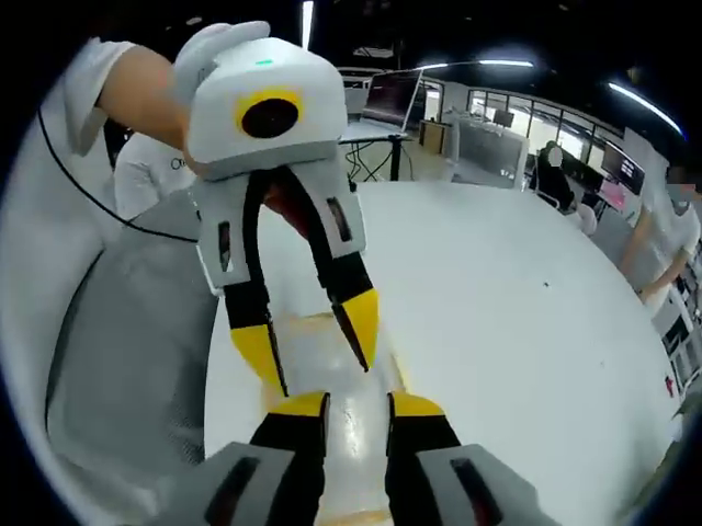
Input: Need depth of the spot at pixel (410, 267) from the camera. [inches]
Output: about 14.4 inches
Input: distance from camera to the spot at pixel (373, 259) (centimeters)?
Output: about 38.0 centimeters
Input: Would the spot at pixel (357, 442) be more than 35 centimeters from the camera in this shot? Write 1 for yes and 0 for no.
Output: 0
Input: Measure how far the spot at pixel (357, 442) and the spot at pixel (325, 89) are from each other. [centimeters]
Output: about 26.7 centimeters
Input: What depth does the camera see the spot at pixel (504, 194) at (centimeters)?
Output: about 67.9 centimeters
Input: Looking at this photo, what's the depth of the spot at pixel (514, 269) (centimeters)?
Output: about 36.9 centimeters
